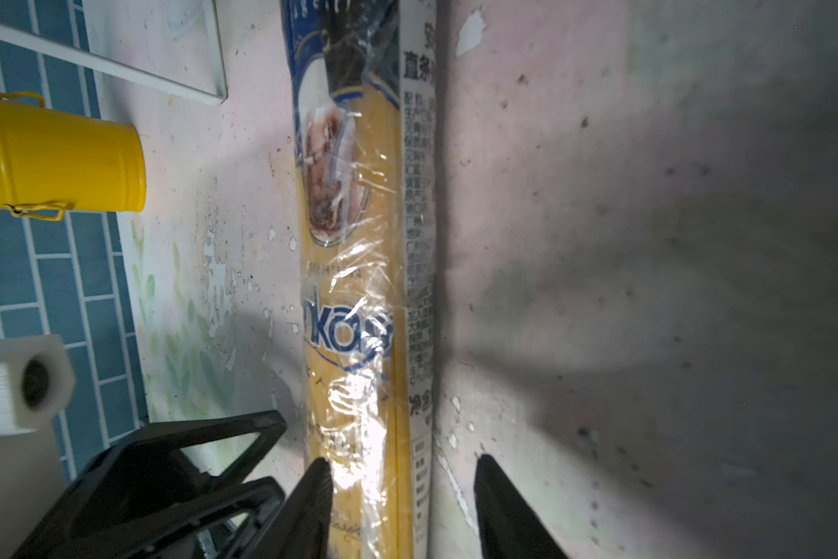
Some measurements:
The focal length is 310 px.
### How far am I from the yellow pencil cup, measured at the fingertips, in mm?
406 millimetres

